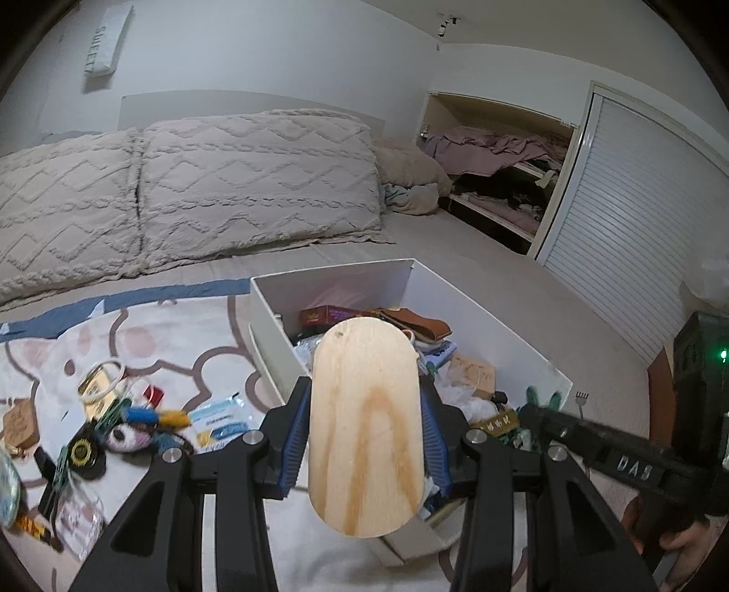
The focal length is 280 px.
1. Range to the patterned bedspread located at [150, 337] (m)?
The patterned bedspread located at [150, 337] sits about 0.285 m away.
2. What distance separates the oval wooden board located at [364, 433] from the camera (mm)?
92 mm from the camera.
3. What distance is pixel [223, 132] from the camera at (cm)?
50.9 cm from the camera.
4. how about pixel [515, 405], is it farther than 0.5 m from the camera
no
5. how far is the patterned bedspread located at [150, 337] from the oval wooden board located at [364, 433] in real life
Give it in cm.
Best guess: 33.5 cm.
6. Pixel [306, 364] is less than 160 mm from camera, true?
no
